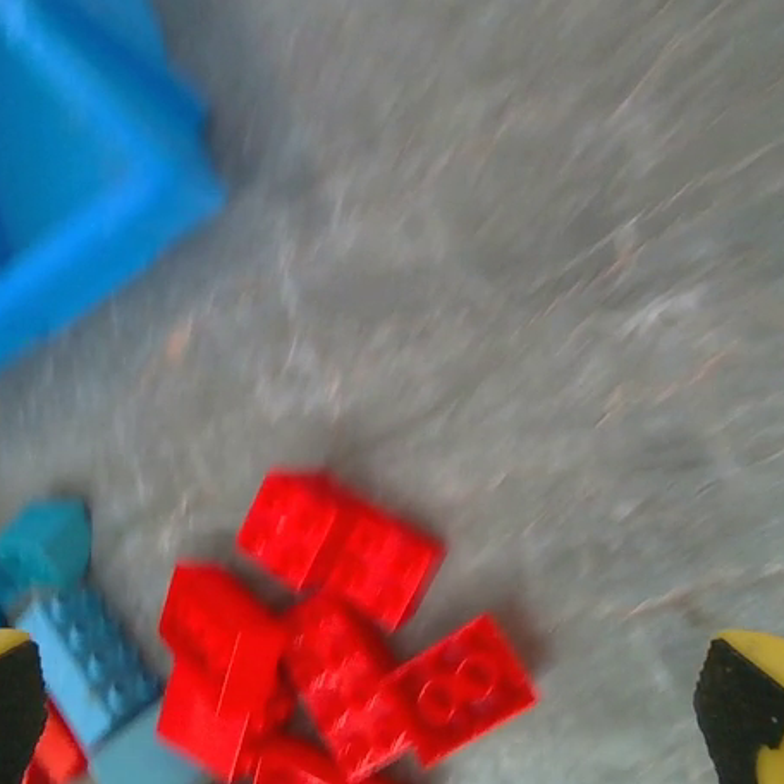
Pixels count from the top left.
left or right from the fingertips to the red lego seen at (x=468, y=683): Right.
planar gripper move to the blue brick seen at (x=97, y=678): Left: 11.4 cm; down: 15.4 cm.
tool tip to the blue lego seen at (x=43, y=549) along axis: 17.2 cm.
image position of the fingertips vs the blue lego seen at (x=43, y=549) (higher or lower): Lower.
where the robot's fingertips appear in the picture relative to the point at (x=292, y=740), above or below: Above.
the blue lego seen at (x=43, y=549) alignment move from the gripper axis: Left: 14.5 cm; down: 11.6 cm.
